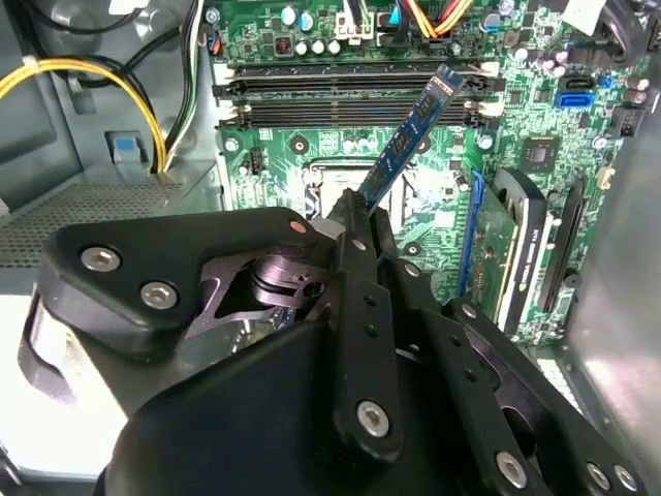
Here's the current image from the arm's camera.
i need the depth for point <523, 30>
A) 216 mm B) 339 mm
A)
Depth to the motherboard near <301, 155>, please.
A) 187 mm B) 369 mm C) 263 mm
C)
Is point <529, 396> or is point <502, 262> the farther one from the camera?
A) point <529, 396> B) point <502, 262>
B)
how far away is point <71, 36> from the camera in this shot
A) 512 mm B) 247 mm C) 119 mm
B)
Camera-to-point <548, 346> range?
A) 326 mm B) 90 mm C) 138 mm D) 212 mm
A)
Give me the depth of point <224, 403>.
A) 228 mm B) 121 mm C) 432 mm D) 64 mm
D)
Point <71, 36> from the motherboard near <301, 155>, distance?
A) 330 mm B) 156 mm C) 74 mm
B)
